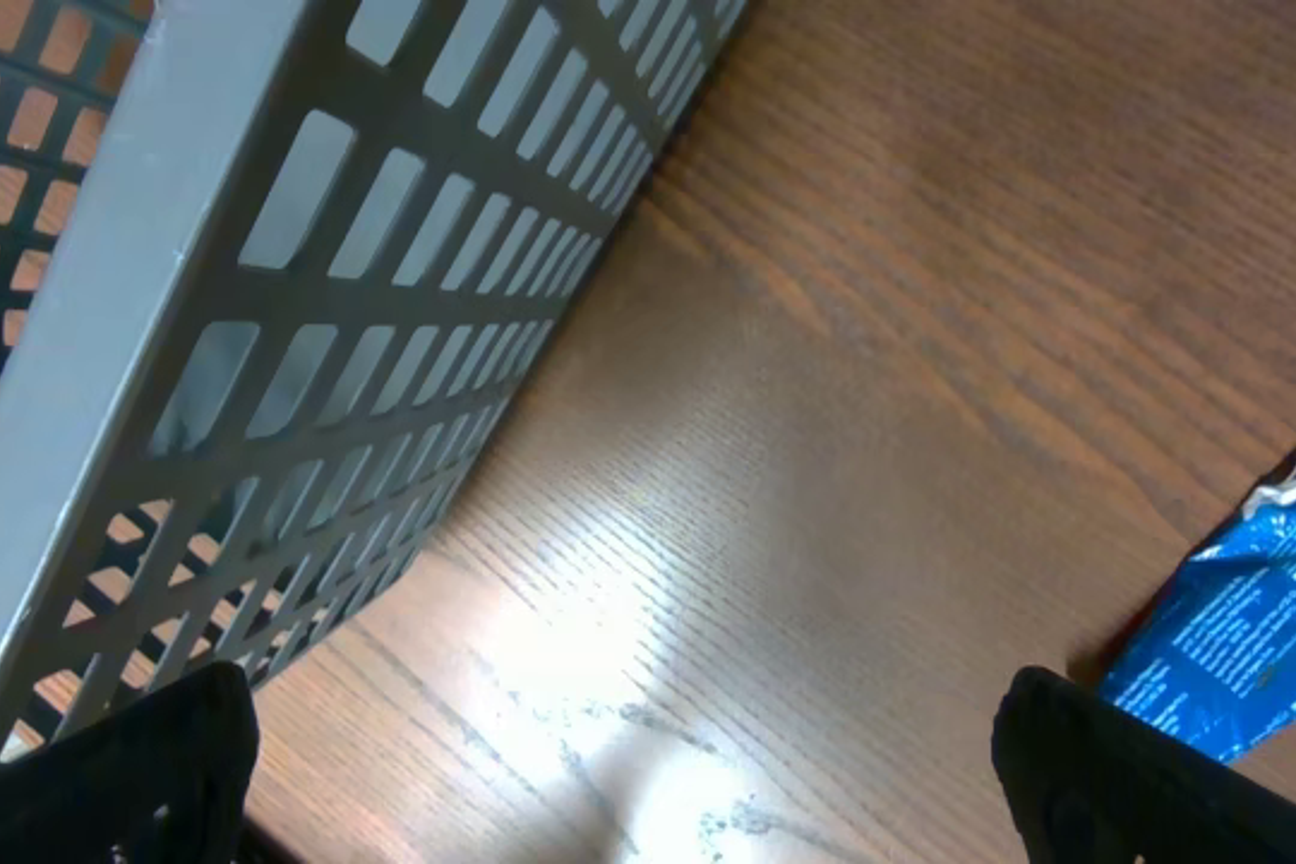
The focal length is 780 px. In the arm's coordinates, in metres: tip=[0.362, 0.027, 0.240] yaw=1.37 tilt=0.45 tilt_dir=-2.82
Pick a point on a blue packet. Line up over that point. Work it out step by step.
Blue packet: pixel (1263, 632)
Spot straight below the gripper: (750, 471)
Error right in the image ~ 0.184 m
Error up in the image ~ -0.047 m
Image right, in the arm's axes = (cos(yaw), sin(yaw)) = (cos(1.37), sin(1.37)) = (0.199, 0.980)
Image up, in the arm's axes = (-sin(yaw), cos(yaw)) = (-0.980, 0.199)
Move = error right * image right + error up * image up = 0.184 * (0.199, 0.980) + (-0.047) * (-0.980, 0.199) = (0.083, 0.171) m
New position = tip + move = (0.362, 0.027) + (0.083, 0.171) = (0.445, 0.198) m
Distance to move = sqrt(0.083**2 + 0.171**2) = 0.190 m
Already lined up (within 0.02 m)? 0.190 >= 0.02, so no
